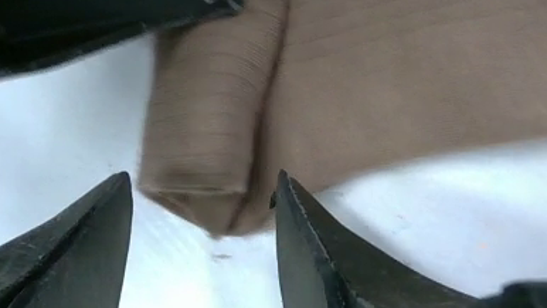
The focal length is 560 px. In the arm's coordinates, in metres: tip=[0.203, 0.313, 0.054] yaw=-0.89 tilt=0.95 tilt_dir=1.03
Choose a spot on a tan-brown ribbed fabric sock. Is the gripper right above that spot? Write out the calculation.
Tan-brown ribbed fabric sock: pixel (479, 10)
Where the gripper would land: (233, 181)
Error right in the image ≈ 0.067 m
Error up in the image ≈ 0.050 m
Image right, in the arm's axes = (cos(yaw), sin(yaw)) = (cos(-0.89), sin(-0.89)) = (0.629, -0.777)
Image up, in the arm's axes = (-sin(yaw), cos(yaw)) = (0.777, 0.629)
Move = error right · image right + error up · image up = 0.067 · (0.629, -0.777) + 0.050 · (0.777, 0.629) = (0.081, -0.021) m
Goal = tip + move = (0.203, 0.313) + (0.081, -0.021) = (0.284, 0.292) m
Distance to move = √(0.081² + (-0.021)²) = 0.084 m
Lined up (within 0.02 m)? 0.084 ≥ 0.02, so no
